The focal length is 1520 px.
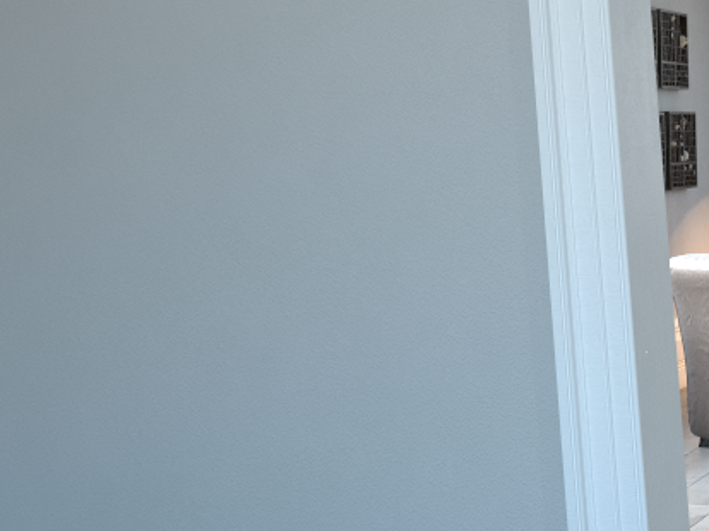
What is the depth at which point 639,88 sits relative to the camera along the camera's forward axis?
2.71 m

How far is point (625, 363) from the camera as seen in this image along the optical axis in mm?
2625

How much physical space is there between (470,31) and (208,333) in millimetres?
820

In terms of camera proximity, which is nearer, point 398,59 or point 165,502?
point 398,59

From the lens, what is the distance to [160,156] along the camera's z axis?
309 cm

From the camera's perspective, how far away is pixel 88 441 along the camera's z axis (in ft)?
10.6

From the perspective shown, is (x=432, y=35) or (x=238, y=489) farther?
(x=238, y=489)

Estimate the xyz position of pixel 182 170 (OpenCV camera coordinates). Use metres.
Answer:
(-0.35, -0.19, 3.06)

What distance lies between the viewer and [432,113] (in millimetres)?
2780

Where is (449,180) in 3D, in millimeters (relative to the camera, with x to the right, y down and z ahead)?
(172, -155, 2773)

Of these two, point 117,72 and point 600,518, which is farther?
point 117,72

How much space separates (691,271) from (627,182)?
3634 mm

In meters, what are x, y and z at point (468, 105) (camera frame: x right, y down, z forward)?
(0.20, -0.29, 2.74)

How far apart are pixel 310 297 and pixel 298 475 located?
0.35 metres

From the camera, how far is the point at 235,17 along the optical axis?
297 centimetres

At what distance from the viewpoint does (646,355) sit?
267 cm

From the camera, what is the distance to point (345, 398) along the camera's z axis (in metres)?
2.92

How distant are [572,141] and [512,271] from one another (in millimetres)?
262

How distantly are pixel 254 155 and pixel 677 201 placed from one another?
5673 mm

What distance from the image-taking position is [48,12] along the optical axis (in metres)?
3.20

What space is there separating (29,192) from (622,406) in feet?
4.52
